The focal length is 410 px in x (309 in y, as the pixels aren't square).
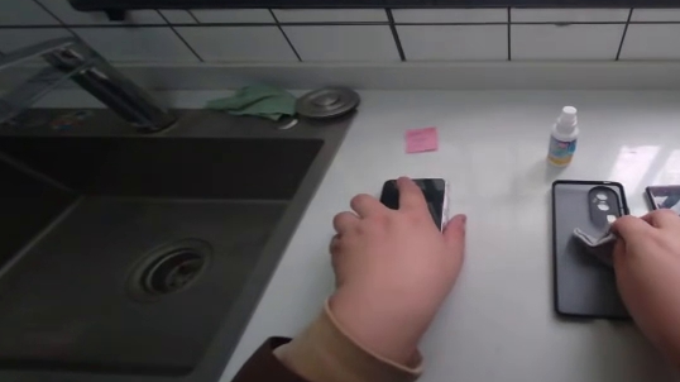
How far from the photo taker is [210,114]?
0.67 meters

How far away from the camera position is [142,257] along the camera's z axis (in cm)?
80.6

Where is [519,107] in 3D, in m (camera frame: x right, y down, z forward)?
(0.231, -0.139, 0.505)

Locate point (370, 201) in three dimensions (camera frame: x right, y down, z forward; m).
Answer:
(0.028, 0.013, 0.408)

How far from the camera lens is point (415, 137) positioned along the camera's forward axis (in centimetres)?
52.9

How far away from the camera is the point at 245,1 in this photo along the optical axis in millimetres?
523

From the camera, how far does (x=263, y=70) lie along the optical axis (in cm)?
64.4

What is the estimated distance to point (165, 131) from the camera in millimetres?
682

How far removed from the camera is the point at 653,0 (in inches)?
13.10

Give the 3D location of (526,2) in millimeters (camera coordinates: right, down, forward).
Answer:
(197, -284, 387)

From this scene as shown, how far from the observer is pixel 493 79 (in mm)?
513

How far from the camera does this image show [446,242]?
1.233 feet
